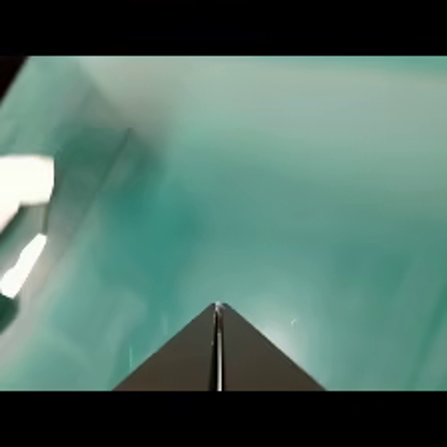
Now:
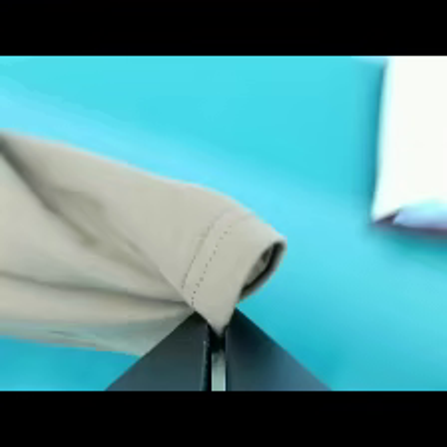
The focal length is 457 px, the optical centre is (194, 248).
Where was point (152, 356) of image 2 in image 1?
on the gripper
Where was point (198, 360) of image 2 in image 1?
on the gripper
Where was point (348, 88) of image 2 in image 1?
out of view
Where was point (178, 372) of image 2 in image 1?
on the gripper
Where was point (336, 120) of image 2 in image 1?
out of view
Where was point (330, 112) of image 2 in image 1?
out of view
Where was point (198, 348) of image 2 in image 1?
on the gripper
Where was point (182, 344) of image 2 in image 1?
on the gripper
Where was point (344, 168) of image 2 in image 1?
out of view
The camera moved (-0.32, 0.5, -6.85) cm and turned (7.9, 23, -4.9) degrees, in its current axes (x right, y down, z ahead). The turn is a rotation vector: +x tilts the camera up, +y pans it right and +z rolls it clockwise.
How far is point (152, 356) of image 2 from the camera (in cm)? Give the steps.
Match in image 1: it moves with the camera, so can't triangulate
Estimated depth ≈ 12.3 cm
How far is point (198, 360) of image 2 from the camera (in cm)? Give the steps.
Match in image 1: it moves with the camera, so can't triangulate
Estimated depth ≈ 11.9 cm
